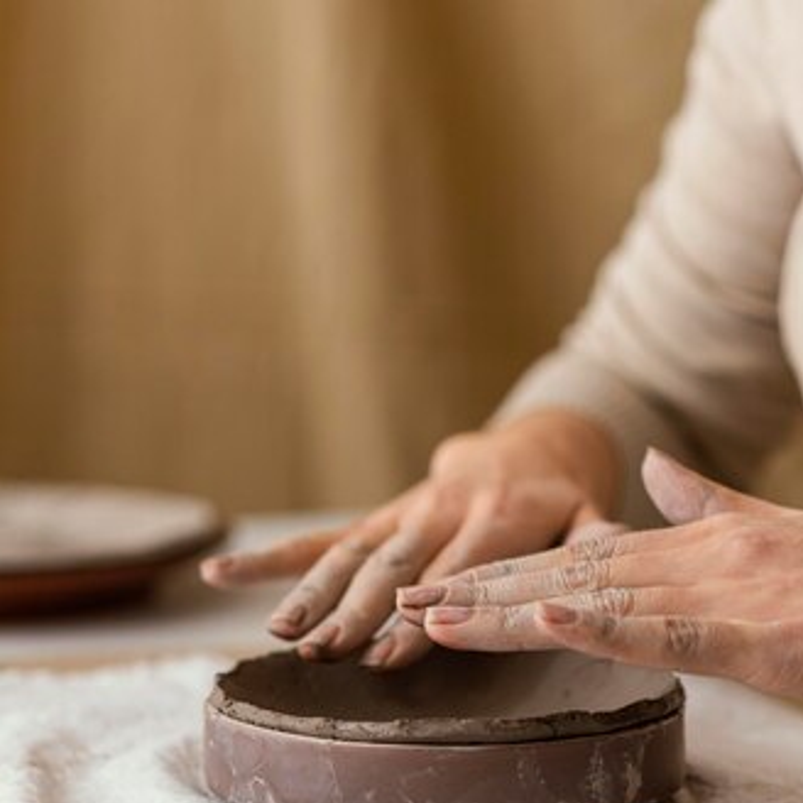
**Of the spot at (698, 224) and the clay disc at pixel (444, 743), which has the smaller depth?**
The clay disc at pixel (444, 743).

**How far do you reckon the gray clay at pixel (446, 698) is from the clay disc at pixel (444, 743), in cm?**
13.5cm.

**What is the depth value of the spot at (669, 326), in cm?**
134.2cm.

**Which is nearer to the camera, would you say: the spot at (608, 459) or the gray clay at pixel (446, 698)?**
The gray clay at pixel (446, 698).

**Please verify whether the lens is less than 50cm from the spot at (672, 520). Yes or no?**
No.

